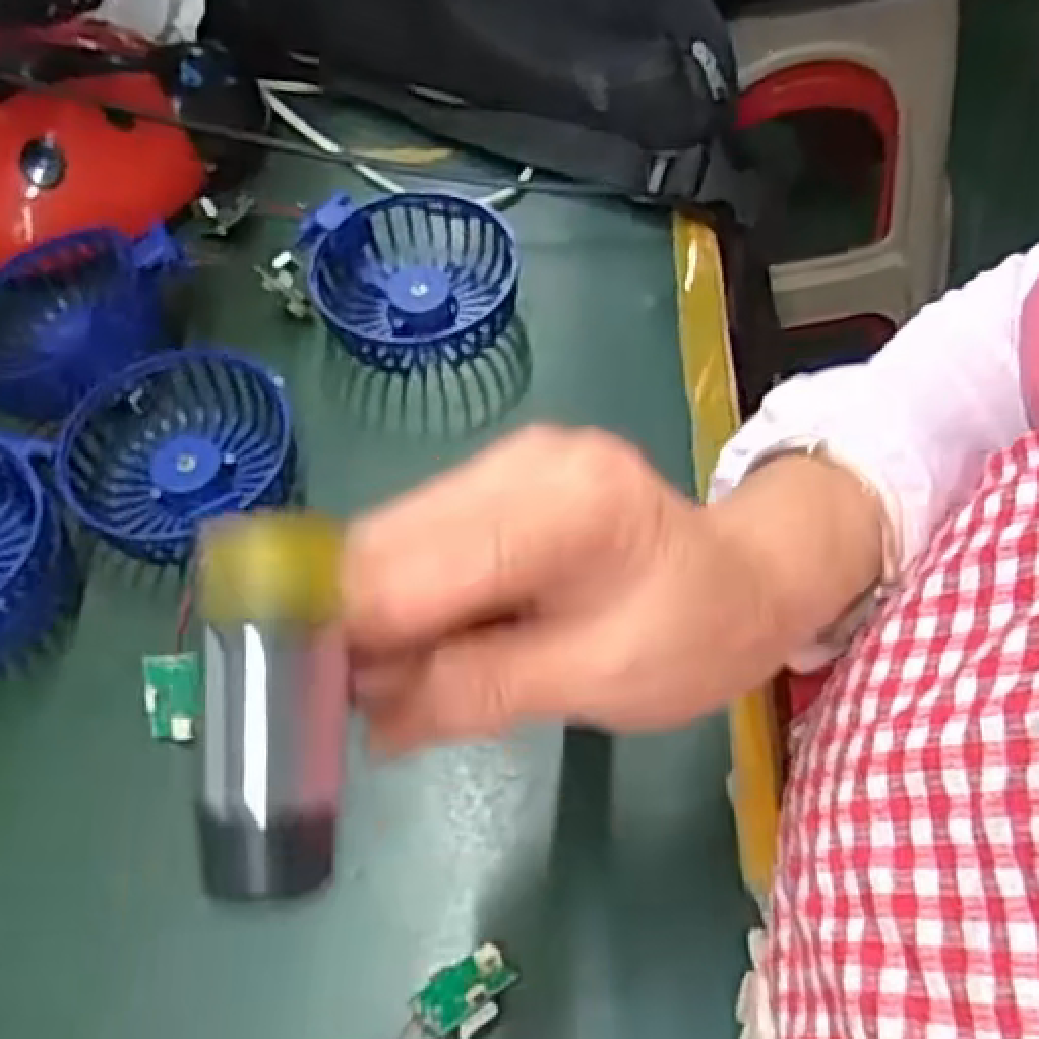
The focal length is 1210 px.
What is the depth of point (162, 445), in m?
0.473
